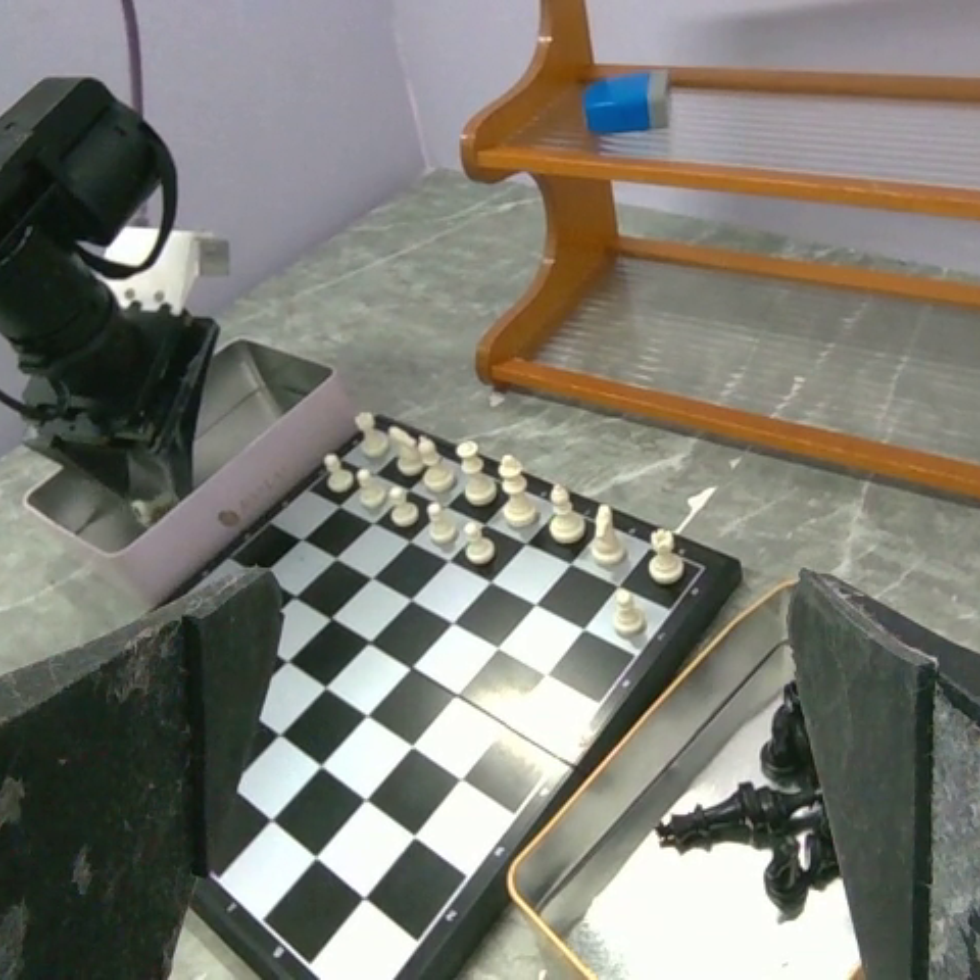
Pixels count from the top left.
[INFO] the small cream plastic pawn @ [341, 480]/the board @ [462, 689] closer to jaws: board
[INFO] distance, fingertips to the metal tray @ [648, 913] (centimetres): 26.7
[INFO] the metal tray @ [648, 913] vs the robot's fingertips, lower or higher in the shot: lower
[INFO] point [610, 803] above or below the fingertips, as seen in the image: below
